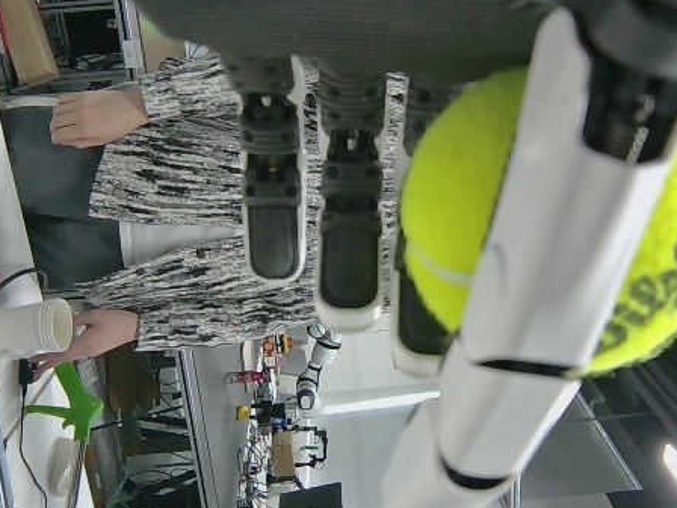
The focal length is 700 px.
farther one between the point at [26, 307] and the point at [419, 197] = point at [26, 307]
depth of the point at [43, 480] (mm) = 1234
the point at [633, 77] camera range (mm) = 69
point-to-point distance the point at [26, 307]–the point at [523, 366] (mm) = 1081
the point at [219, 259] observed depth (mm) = 1332
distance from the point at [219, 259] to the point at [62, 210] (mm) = 300
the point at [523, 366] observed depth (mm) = 87
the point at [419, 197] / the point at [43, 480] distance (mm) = 1310
